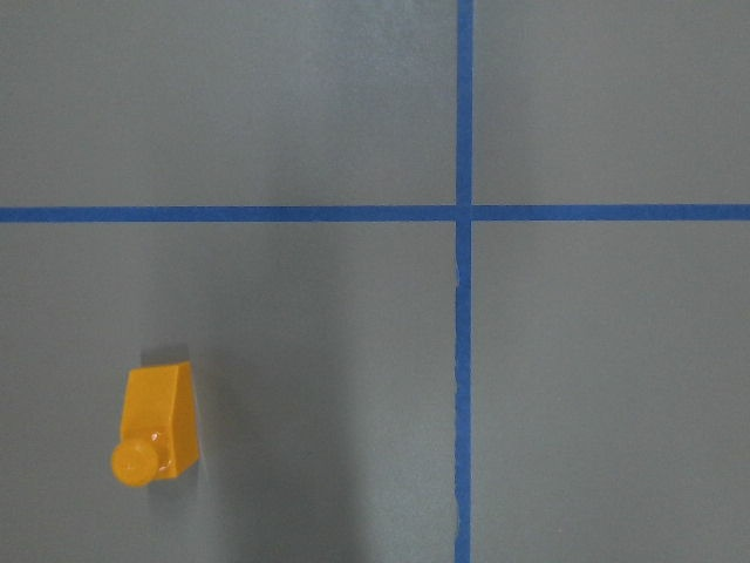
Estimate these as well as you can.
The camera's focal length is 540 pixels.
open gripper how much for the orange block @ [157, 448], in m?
Just about 0.043 m.
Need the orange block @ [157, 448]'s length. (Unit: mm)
Around 66 mm long.
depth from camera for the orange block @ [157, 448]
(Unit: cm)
It's about 30.5 cm away.
